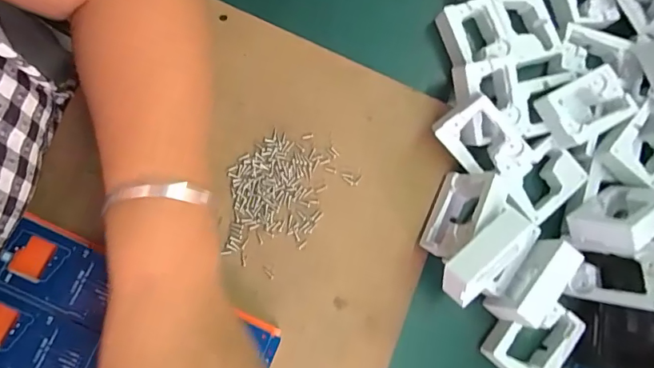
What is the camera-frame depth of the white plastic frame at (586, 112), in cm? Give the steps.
Edges: (547, 128), (622, 83)
Actual size across the view ~ 6.2 cm
Apparent size = sqrt((622 - 547)**2 + (128 - 83)**2) = 87 px
Focal length ~ 450 px
Depth = focal length * actual size / apparent size = 450 * 6.2 / 87 = 32.1 cm
